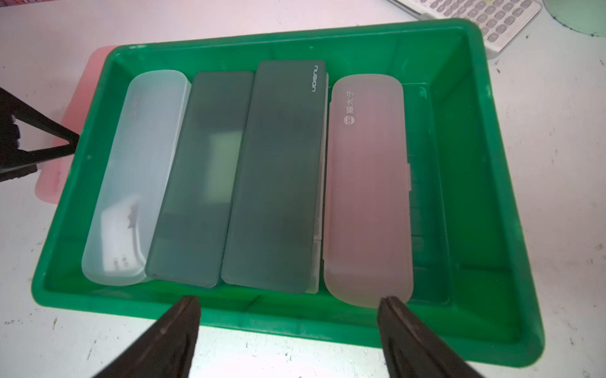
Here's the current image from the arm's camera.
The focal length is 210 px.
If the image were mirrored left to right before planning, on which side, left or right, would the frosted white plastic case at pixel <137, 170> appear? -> right
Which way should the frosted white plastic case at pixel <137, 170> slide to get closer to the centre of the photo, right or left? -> right
